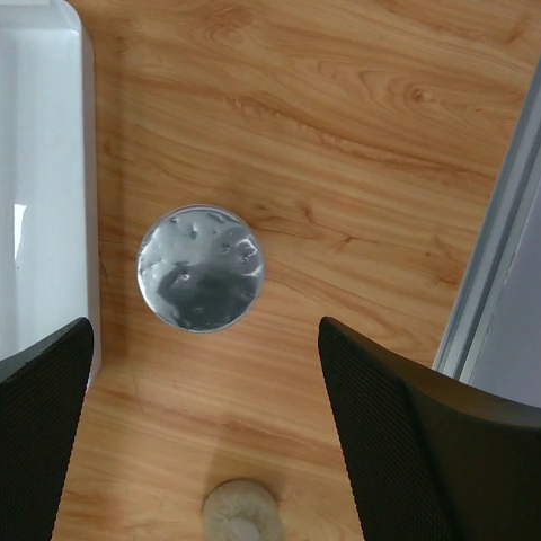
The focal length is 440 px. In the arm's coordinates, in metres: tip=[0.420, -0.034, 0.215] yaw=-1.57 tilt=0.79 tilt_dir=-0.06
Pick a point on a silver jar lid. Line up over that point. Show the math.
Silver jar lid: pixel (200, 262)
Where the gripper would land: (200, 307)
Error right in the picture ≈ -0.001 m
Error up in the picture ≈ 0.020 m
Picture right, in the arm's axes = (cos(yaw), sin(yaw)) = (cos(-1.57), sin(-1.57)) = (0.001, -1.000)
Picture up, in the arm's axes = (-sin(yaw), cos(yaw)) = (1.000, 0.001)
Move = error right · picture right + error up · picture up = -0.001 · (0.001, -1.000) + 0.020 · (1.000, 0.001) = (0.020, 0.001) m
Goal = tip + move = (0.420, -0.034) + (0.020, 0.001) = (0.440, -0.033) m
Distance to move = √(0.020² + 0.001²) = 0.02002 m
Lined up before the move (within 0.02 m)? 0.02002 ≥ 0.02, so no
